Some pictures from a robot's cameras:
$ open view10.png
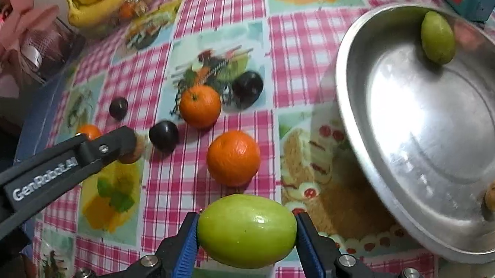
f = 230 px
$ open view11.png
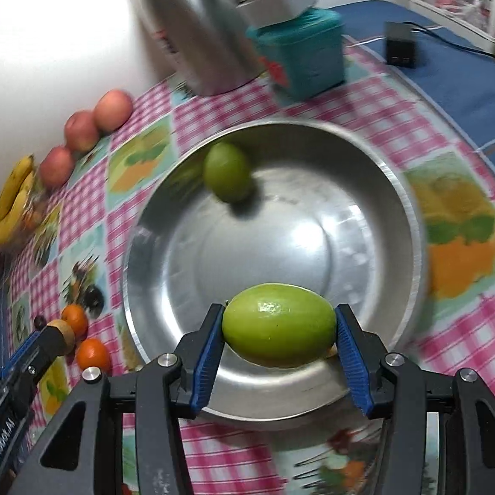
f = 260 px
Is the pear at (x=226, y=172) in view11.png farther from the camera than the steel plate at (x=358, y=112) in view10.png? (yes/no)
yes
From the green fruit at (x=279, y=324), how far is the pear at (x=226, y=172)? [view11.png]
14.1 cm
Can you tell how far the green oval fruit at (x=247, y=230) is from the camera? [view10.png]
9.9 cm
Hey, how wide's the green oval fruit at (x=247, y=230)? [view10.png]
4.8 cm
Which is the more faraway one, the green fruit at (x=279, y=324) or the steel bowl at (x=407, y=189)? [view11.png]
the steel bowl
